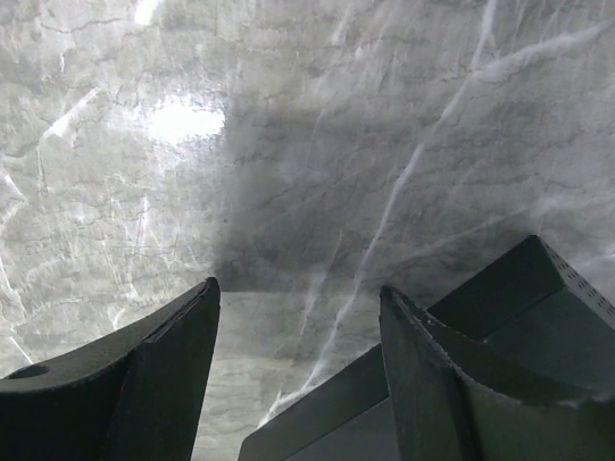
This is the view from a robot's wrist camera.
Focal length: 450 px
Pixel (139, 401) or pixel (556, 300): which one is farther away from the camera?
Pixel (556, 300).

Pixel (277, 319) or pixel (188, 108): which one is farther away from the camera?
Pixel (277, 319).

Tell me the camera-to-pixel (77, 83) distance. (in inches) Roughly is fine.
The depth is 5 inches.

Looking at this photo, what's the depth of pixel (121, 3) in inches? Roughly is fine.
The depth is 4 inches.

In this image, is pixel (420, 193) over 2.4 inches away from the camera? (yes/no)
yes

